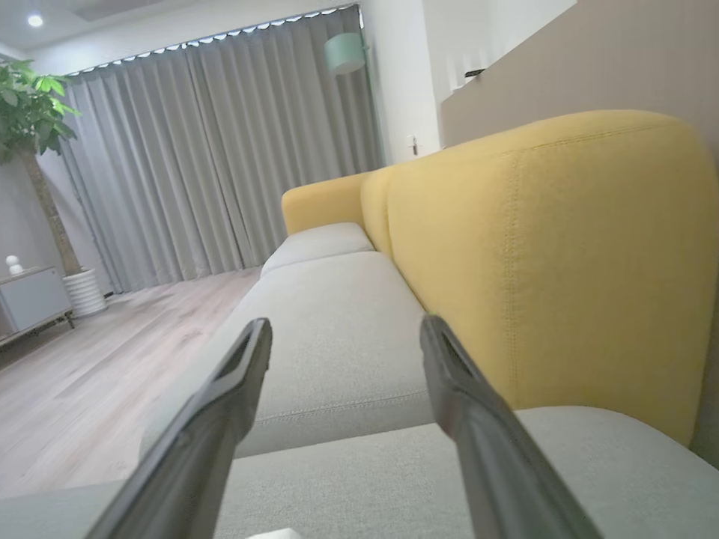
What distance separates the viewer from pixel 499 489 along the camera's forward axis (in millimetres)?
60

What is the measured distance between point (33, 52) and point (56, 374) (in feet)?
9.642

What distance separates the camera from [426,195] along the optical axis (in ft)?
2.730

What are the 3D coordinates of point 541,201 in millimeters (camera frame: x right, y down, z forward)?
(219, -82, 464)

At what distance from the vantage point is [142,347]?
1924 mm

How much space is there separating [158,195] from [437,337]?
386.1cm

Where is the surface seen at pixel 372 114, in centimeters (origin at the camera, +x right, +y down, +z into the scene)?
(11.2, -137.0, 340.4)

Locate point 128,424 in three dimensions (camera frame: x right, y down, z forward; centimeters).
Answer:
(-80.2, 53.5, 119.4)

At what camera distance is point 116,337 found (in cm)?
216.8

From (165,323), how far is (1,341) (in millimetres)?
924

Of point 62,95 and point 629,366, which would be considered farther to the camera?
point 62,95

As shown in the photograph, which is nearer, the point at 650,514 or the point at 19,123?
the point at 650,514

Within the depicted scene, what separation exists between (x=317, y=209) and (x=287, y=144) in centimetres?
101.3

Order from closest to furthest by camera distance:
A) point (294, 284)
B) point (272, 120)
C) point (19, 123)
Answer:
point (294, 284)
point (19, 123)
point (272, 120)

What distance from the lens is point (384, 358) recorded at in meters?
0.626

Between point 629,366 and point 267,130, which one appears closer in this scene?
point 629,366

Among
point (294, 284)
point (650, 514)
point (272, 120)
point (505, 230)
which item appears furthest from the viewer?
point (272, 120)

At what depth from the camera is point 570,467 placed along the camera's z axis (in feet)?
1.096

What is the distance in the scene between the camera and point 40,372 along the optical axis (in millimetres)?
1814

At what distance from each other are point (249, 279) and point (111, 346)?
119.5cm

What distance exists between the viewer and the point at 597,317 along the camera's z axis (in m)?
0.484

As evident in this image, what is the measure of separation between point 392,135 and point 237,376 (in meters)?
2.904

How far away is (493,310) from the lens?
0.525 metres
